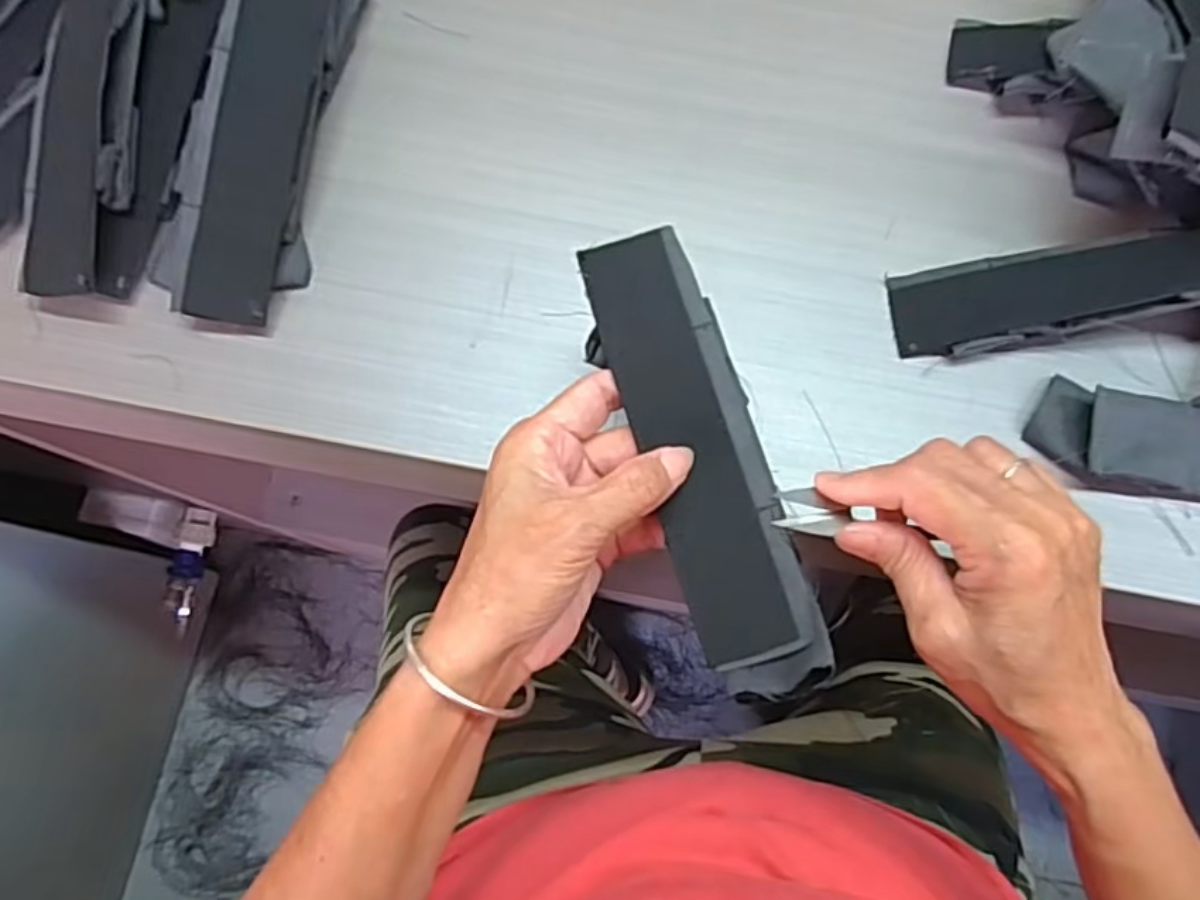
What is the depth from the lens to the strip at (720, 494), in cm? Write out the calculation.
Opposite edges: (615, 241), (790, 695)
Physical span across the line of sight ≈ 19.6 cm
Apparent span = √((790 − 615)² + (695 − 241)²) = 487 px
Focal length ≈ 810 px
Distance from the camera = focal length × physical span ÷ apparent span = 810 × 19.6 ÷ 487 = 32.6 cm
